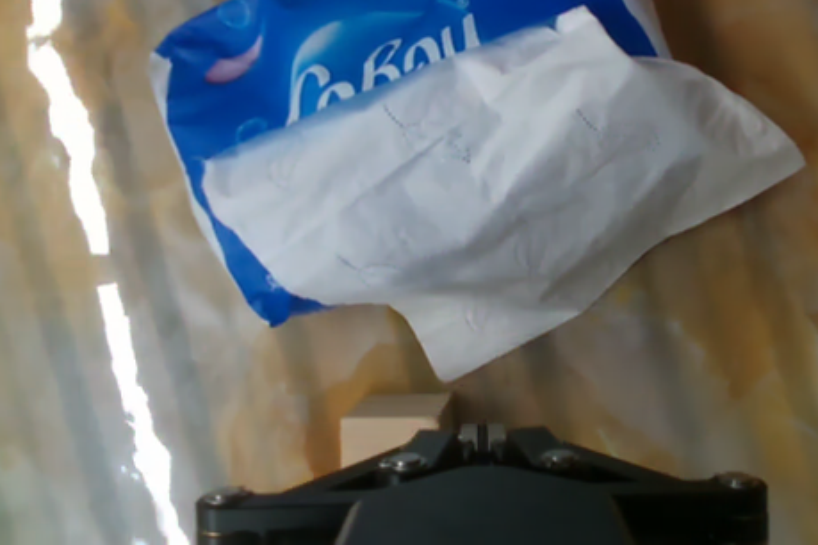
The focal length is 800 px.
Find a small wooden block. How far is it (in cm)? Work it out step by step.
Position in the image: (382, 422)
Edges: (340, 438), (449, 398)
Apparent size = √((449 − 340)² + (438 − 398)²) = 116 px
Actual size ≈ 3.5 cm
Depth = focal length × actual size ÷ apparent size = 800 × 3.5 ÷ 116 = 24.1 cm
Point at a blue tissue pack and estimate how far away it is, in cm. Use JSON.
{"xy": [316, 38], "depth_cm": 22.3}
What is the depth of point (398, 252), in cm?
22.6
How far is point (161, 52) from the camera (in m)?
0.24
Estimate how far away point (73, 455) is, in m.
0.28
